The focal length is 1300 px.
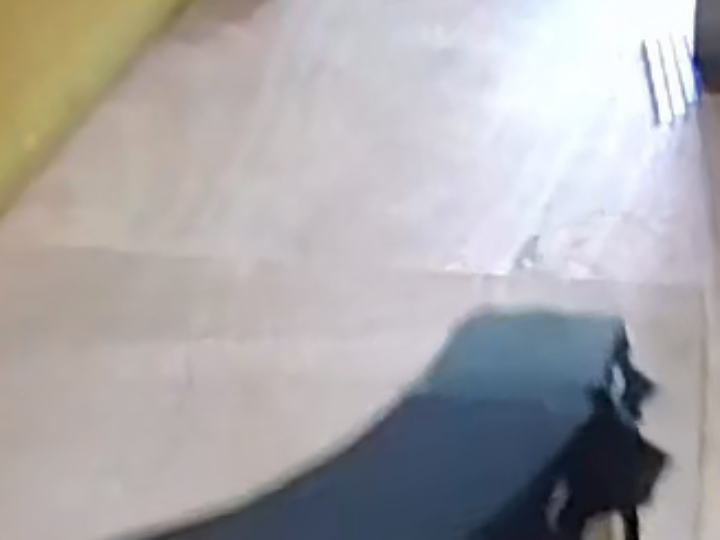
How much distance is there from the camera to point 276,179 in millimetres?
1044

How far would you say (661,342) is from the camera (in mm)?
869

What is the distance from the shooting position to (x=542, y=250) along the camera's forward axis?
3.157 feet

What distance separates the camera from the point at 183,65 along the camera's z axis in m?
1.198

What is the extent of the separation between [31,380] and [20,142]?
238mm

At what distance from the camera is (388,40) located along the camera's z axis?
1170mm

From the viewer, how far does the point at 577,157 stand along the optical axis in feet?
3.358

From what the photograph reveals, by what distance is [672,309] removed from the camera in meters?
0.889

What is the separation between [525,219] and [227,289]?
0.727ft

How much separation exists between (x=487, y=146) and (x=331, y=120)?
0.442 ft

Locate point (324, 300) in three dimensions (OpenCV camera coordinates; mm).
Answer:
(-22, 21, 947)

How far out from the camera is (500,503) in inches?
7.19

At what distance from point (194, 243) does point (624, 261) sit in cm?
31.3

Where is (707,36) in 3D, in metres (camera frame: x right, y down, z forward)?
(0.287, -0.196, 1.051)

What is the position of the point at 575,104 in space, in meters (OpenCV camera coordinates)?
(0.178, -0.138, 1.070)

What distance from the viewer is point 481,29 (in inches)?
45.88
